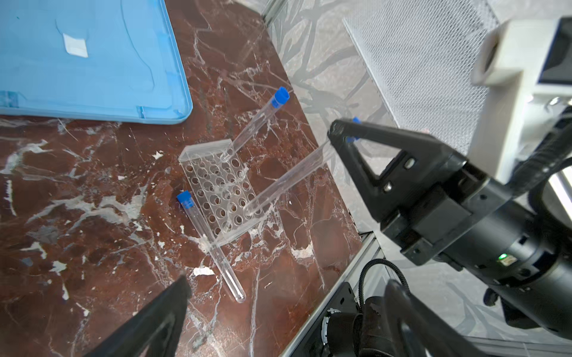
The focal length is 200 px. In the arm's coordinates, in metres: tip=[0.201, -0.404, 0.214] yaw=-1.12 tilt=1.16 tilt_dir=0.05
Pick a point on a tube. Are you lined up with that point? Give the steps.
Tube: pixel (193, 212)
Going straight down, the gripper lands at: (161, 302)
Error right in the image: about 0.010 m
Error up in the image: about 0.099 m
Image right, in the arm's axes = (cos(yaw), sin(yaw)) = (cos(-1.12), sin(-1.12)) = (0.436, -0.900)
Image up, in the arm's axes = (-sin(yaw), cos(yaw)) = (0.900, 0.436)
Move = error right * image right + error up * image up = 0.010 * (0.436, -0.900) + 0.099 * (0.900, 0.436) = (0.093, 0.034) m
Goal = tip + move = (0.201, -0.404) + (0.093, 0.034) = (0.294, -0.370) m
Length of the move = sqrt(0.093^2 + 0.034^2) = 0.099 m
Lined up (within 0.02 m)? 0.099 >= 0.02, so no
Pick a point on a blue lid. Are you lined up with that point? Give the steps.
Blue lid: pixel (90, 58)
Going straight down, the gripper lands at: (161, 302)
Error right in the image: about -0.155 m
Error up in the image: about 0.249 m
Image right, in the arm's axes = (cos(yaw), sin(yaw)) = (cos(-1.12), sin(-1.12)) = (0.436, -0.900)
Image up, in the arm's axes = (-sin(yaw), cos(yaw)) = (0.900, 0.436)
Move = error right * image right + error up * image up = -0.155 * (0.436, -0.900) + 0.249 * (0.900, 0.436) = (0.157, 0.248) m
Goal = tip + move = (0.201, -0.404) + (0.157, 0.248) = (0.358, -0.156) m
Length of the move = sqrt(0.157^2 + 0.248^2) = 0.294 m
Lined up (within 0.02 m)? 0.294 >= 0.02, so no
